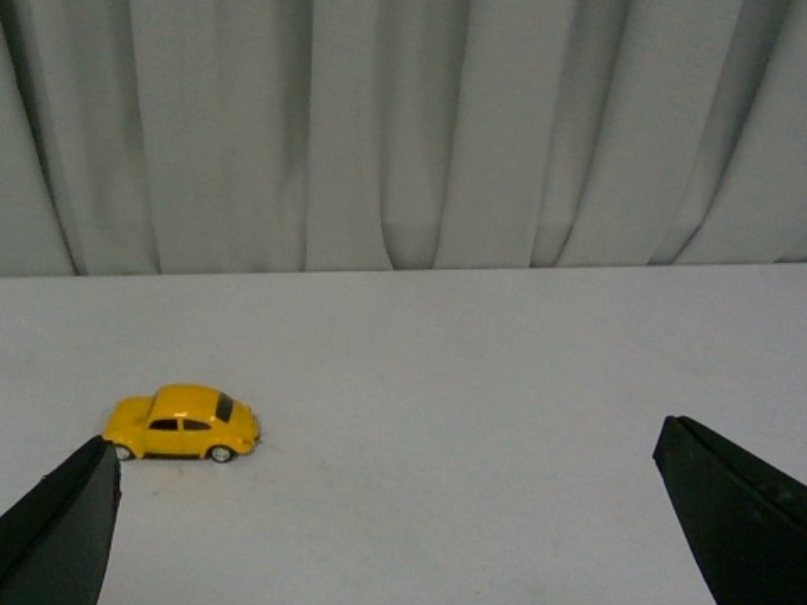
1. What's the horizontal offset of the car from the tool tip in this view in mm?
79 mm to the left
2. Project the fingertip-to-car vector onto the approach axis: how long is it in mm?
241 mm
